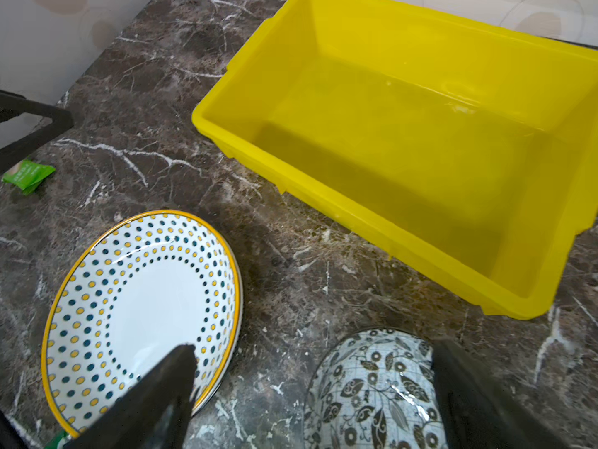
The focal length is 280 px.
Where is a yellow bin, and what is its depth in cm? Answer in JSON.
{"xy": [429, 123], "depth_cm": 36.1}
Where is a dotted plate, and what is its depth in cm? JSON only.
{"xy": [150, 292], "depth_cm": 32.0}
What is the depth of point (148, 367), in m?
0.292
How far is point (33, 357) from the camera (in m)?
0.345
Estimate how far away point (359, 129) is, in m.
0.375
